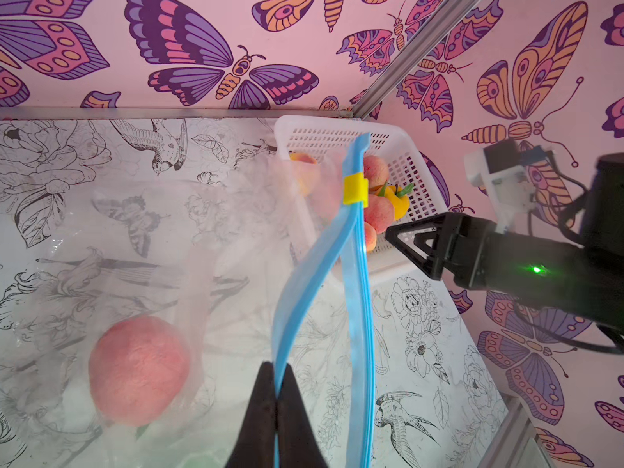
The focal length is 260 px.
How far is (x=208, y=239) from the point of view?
1.214ft

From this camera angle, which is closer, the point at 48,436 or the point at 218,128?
the point at 48,436

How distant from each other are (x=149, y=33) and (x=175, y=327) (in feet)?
1.170

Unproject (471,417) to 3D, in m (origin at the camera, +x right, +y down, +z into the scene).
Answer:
(0.296, 0.327, 0.550)

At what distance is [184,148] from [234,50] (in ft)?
0.541

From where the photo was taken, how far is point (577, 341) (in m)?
0.559

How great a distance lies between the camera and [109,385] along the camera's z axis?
0.211 meters

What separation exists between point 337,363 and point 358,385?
1.085 feet

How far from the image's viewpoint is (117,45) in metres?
0.301

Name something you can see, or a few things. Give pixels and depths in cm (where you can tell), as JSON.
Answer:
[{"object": "pink peach", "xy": [139, 371], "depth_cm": 22.0}, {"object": "yellow slider", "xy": [357, 188]}, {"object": "blue zipper strip", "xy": [319, 259]}]

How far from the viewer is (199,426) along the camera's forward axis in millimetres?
293

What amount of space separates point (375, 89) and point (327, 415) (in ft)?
2.222

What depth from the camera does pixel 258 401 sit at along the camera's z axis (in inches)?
2.89

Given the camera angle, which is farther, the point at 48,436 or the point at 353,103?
the point at 353,103

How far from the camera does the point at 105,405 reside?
0.701 ft

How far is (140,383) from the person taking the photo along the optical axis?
0.220 m

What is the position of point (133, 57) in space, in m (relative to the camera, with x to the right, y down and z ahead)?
(-0.244, -0.226, 0.325)

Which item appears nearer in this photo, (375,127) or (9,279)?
(9,279)
